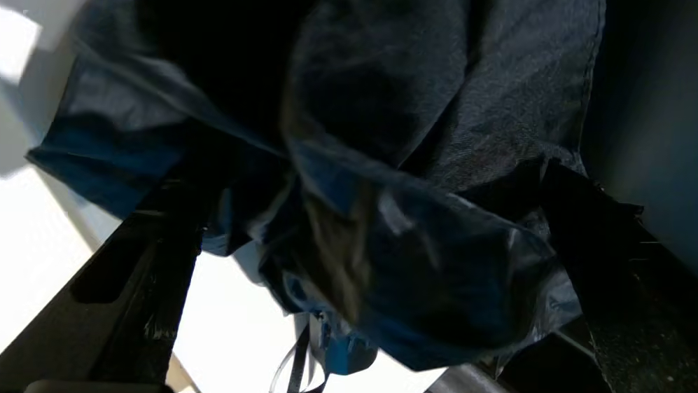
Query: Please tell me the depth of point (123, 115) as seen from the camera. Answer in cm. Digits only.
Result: 12.5
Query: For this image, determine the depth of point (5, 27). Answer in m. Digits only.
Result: 0.111
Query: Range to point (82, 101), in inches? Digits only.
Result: 4.9
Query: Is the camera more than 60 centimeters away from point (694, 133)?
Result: nope
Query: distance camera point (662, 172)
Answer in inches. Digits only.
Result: 14.5
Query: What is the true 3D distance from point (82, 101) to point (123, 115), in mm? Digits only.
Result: 12
